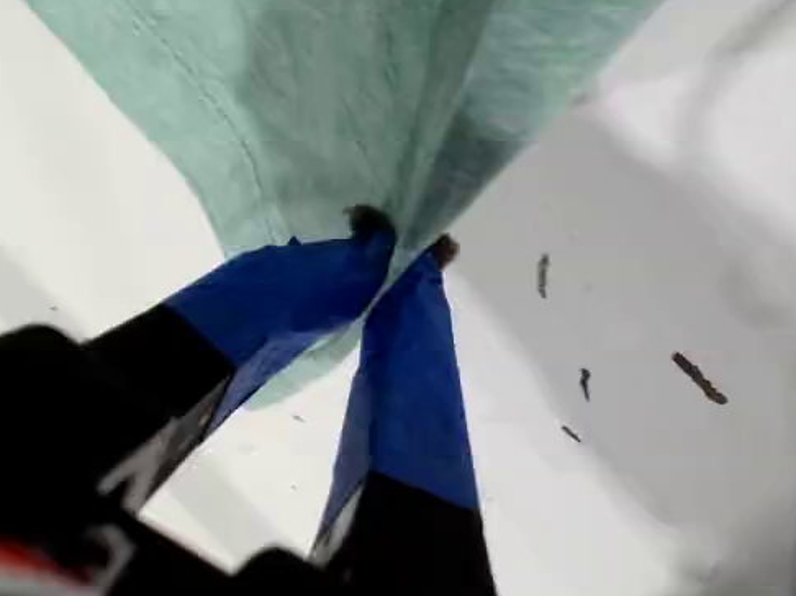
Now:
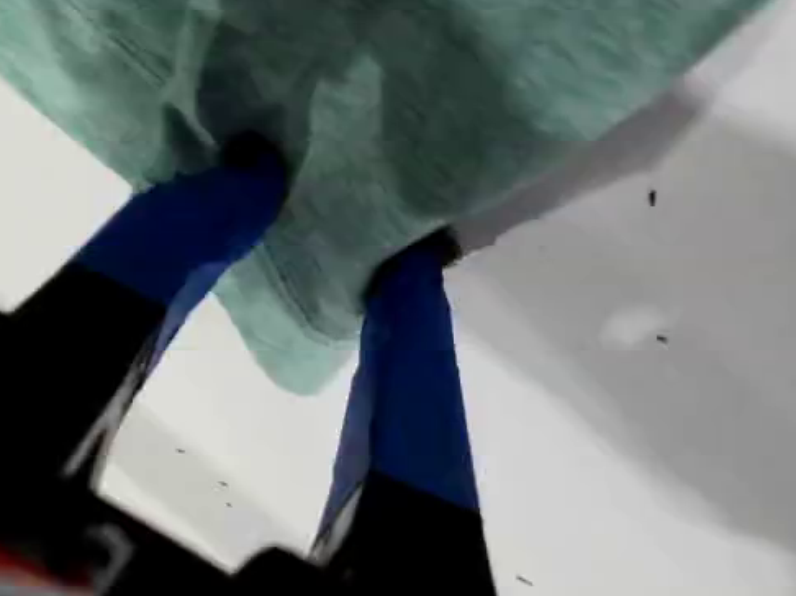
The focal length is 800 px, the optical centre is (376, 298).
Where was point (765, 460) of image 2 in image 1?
[517, 328]
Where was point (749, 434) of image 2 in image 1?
[505, 303]
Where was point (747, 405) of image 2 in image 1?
[501, 276]
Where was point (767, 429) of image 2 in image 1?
[515, 298]
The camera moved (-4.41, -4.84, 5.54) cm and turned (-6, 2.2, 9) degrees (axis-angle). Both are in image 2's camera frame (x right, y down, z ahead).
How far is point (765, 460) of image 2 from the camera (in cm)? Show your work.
Match in image 1: (517, 328)
Lens distortion: small
Corrected for the turn = (517, 328) rotated by (6, -2.2, -9) degrees = (482, 225)
Parallax in x = 482 − 765 = -283 px
Pixels from centre = 482 − 376 = 106 px
Depth = (focal length × move right − pixels from centre × move ahead) ÷ parallax = (800 × (-4.41) − 106 × 5.54) ÷ (-283) = (-3528 − 587.24) ÷ (-283) = -4115.24 ÷ (-283) = 14.5 cm
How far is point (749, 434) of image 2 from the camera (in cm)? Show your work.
Match in image 1: (505, 303)
Lens distortion: small
Corrected for the turn = (505, 303) rotated by (6, -2.2, -9) degrees = (467, 202)
Parallax in x = 467 − 749 = -282 px
Pixels from centre = 467 − 376 = 91 px
Depth = (focal length × move right − pixels from centre × move ahead) ÷ parallax = (800 × (-4.41) − 91 × 5.54) ÷ (-282) = (-3528 − 504.14) ÷ (-282) = -4032.14 ÷ (-282) = 14.3 cm
